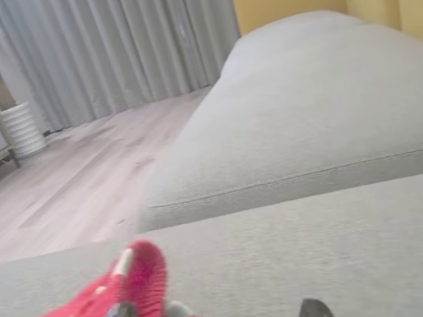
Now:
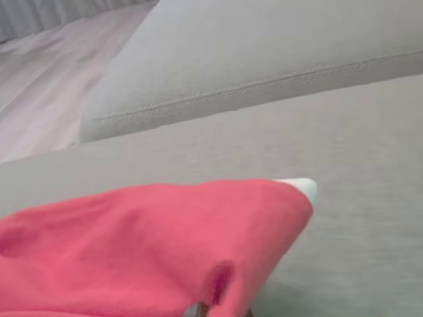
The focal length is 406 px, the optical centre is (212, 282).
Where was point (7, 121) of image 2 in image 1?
[62, 200]
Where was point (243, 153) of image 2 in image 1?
[297, 246]
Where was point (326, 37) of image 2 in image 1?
[361, 134]
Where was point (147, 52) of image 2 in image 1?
[198, 148]
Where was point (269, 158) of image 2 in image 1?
[321, 252]
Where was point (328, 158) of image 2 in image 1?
[375, 253]
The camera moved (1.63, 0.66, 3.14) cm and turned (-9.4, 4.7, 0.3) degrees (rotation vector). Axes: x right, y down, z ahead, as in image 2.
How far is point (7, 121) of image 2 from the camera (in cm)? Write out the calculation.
Match in image 1: (62, 200)
Lens distortion: small
Corrected for the turn = (62, 200) rotated by (9.4, -4.7, -0.3) degrees = (14, 124)
Shift in x = 14 - 7 = 7 px, too small to triangulate
Depth by eye ≈ 172.2 cm
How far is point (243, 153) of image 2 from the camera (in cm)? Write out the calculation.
Match in image 1: (297, 246)
Lens distortion: small
Corrected for the turn = (297, 246) rotated by (9.4, -4.7, -0.3) degrees = (264, 178)
Shift in y = 178 - 153 = 25 px
Pixels from centre = 178 - 282 = -104 px
Depth = (focal length · move down - pixels from centre · move ahead) / shift = (406 · 0.66 - (-104) · 3.14) / 25 = (267.96 - (-326.56)) / 25 = 594.52 / 25 = 23.8 cm
